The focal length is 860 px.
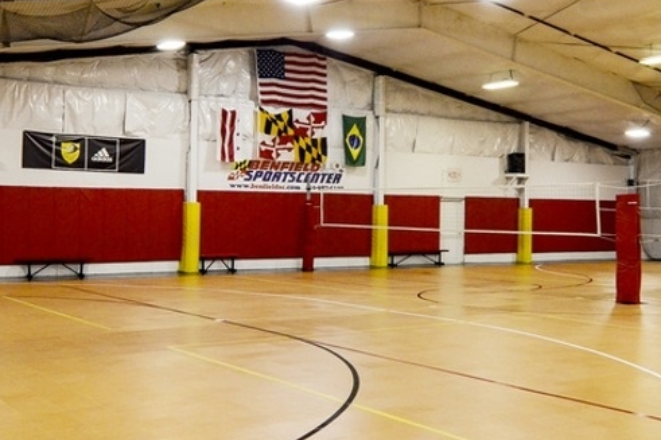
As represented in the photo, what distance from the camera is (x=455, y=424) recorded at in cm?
557

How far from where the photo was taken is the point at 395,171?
21.9 m

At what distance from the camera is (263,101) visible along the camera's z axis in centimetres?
1948

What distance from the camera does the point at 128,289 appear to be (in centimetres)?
1508

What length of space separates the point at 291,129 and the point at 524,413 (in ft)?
48.2

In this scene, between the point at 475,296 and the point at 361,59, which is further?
the point at 361,59

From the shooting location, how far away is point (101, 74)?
17552mm

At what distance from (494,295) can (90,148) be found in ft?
28.3

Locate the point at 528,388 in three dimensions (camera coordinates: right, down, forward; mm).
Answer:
(1535, 1299, 6725)

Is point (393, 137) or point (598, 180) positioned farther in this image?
point (598, 180)

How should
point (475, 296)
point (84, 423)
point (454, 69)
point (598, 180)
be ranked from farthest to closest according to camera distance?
point (598, 180)
point (454, 69)
point (475, 296)
point (84, 423)

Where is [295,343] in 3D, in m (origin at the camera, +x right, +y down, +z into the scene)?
(-0.36, 1.27, 8.95)

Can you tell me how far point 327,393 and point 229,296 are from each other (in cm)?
770

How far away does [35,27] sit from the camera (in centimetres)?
1154

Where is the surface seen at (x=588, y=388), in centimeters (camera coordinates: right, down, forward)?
(201, 130, 673)

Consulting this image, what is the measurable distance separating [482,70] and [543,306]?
8.97 m

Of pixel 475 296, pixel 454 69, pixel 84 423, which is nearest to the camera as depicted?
pixel 84 423

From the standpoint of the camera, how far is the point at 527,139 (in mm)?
24375

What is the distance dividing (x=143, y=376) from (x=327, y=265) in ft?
45.2

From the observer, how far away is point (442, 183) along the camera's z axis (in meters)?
22.9

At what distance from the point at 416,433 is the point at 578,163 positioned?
71.7 feet

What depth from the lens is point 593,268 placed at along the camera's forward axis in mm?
22972
